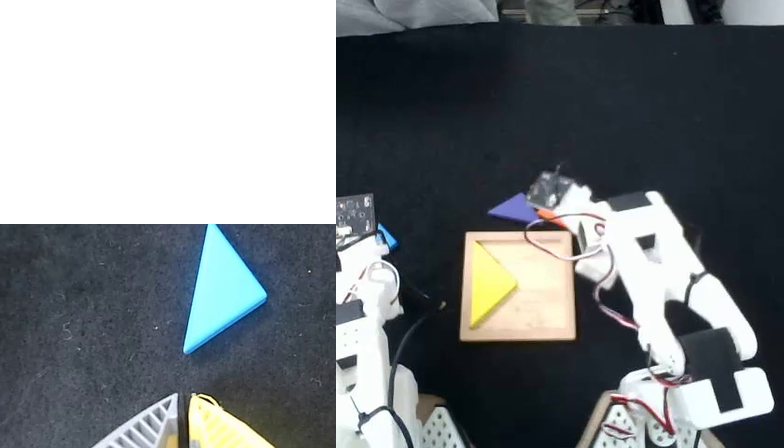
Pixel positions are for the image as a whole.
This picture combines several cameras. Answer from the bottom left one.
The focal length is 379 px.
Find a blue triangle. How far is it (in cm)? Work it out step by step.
Location: (221, 290)
Edges: (195, 286), (266, 300)
Span in the image = √((266 - 195)² + (300 - 286)²) = 72 px
Physical span ≈ 2.4 cm
Distance from the camera = focal length × physical span / span in the image = 379 × 2.4 / 72 = 12.6 cm
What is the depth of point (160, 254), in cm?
13.8
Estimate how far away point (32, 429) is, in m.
0.14
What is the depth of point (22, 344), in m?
0.14
